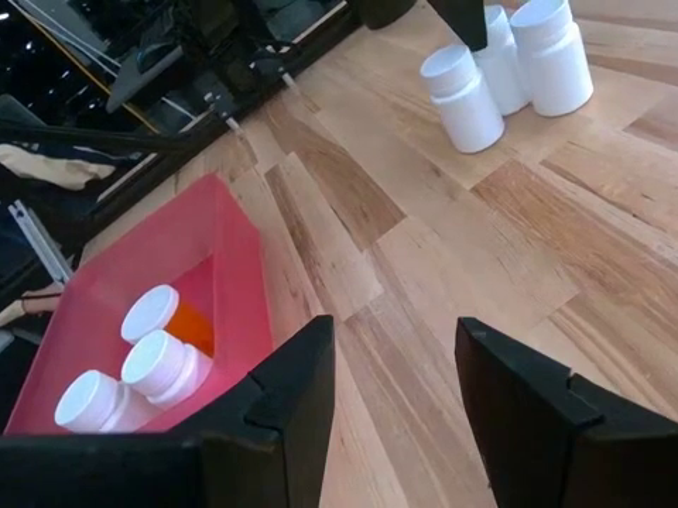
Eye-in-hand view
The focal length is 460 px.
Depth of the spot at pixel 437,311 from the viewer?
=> 27.1 centimetres
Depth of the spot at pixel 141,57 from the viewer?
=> 118.5 centimetres
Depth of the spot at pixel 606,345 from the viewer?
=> 20.4 centimetres
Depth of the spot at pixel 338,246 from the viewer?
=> 36.7 centimetres
